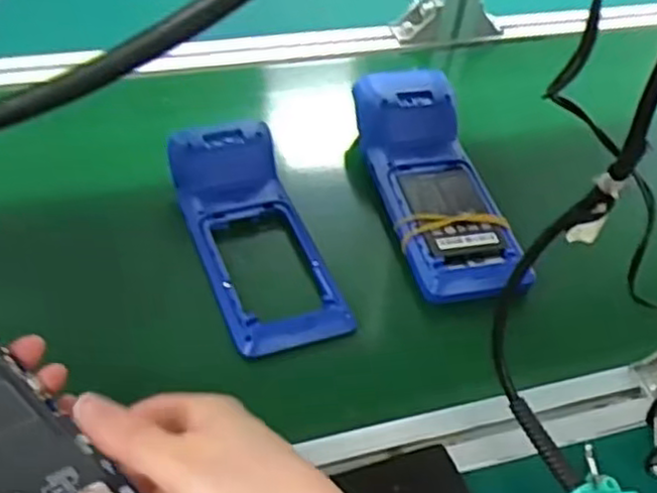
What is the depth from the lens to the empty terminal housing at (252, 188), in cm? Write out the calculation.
Opposite edges: (209, 126), (300, 346)
Actual span parallel to the image plane ≈ 17.1 cm
Span in pixels = √((300 - 209)² + (346 - 126)²) = 238 px
Focal length ≈ 720 px
Depth = focal length · actual span / span in pixels = 720 · 17.1 / 238 = 51.7 cm
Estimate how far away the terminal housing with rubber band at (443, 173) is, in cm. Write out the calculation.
Opposite edges: (383, 71), (483, 298)
Actual span parallel to the image plane ≈ 19.1 cm
Span in pixels = √((483 - 383)² + (298 - 71)²) = 248 px
Depth = focal length · actual span / span in pixels = 720 · 19.1 / 248 = 55.5 cm
